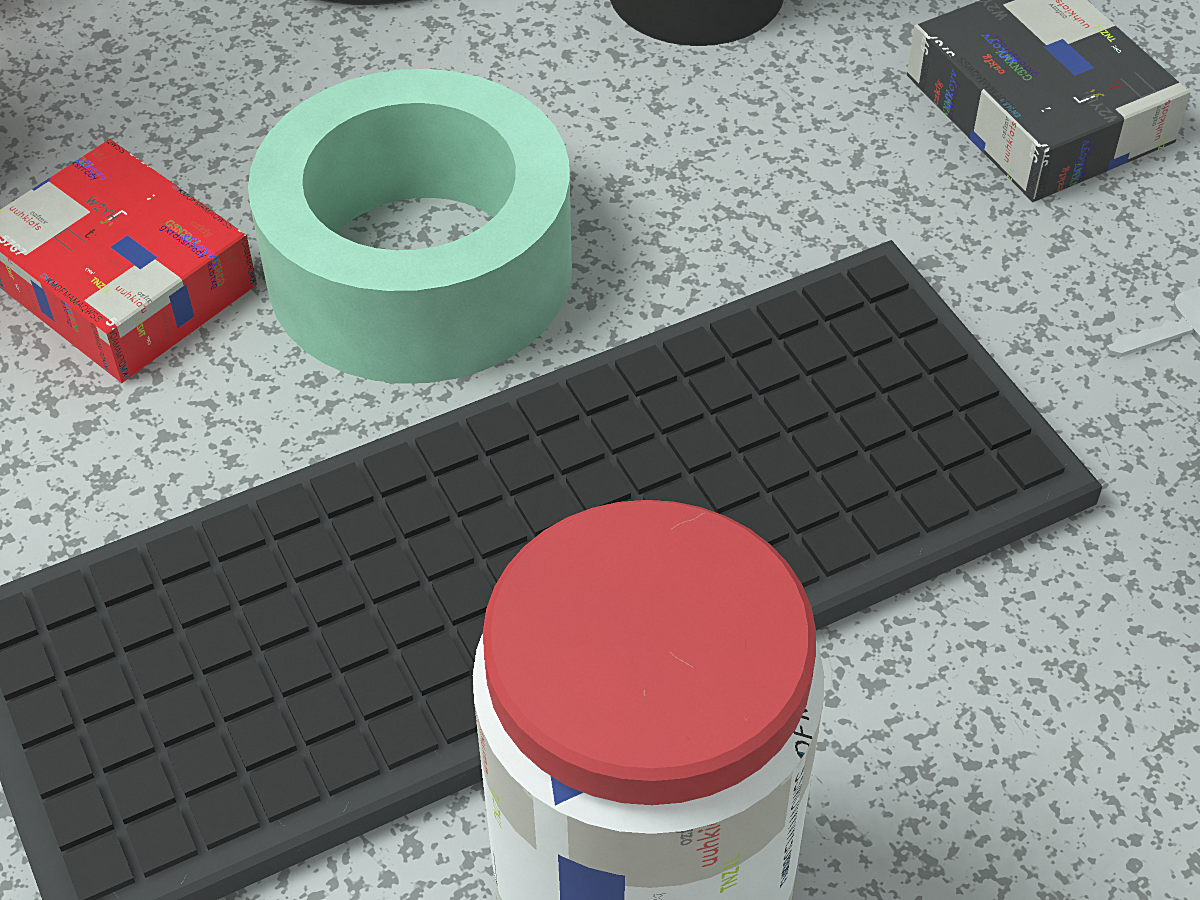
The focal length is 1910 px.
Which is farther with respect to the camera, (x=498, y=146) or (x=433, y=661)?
(x=498, y=146)

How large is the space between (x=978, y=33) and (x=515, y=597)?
410 mm

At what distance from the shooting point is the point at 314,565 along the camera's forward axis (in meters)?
0.613

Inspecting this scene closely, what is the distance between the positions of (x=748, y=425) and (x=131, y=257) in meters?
0.229

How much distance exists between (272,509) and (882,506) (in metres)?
0.200

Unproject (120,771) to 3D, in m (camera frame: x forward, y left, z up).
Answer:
(0.567, 0.142, -0.095)

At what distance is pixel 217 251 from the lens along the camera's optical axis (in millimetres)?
686

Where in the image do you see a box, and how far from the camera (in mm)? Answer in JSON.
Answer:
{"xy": [1046, 89], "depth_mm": 738}

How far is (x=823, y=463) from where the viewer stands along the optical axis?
637 mm

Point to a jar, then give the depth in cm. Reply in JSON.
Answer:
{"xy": [647, 710], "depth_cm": 42.5}

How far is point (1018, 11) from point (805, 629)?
1.355 ft

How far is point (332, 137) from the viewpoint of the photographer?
699mm

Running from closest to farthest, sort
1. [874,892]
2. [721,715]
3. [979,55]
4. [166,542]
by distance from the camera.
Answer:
1. [721,715]
2. [874,892]
3. [166,542]
4. [979,55]

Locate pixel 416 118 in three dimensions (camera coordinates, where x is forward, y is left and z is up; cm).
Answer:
(71.1, 6.8, 12.3)

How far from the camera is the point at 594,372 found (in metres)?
0.663

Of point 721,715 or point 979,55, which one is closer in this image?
point 721,715

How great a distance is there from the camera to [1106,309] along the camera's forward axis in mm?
703

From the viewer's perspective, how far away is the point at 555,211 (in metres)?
0.669

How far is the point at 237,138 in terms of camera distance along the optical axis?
765 mm
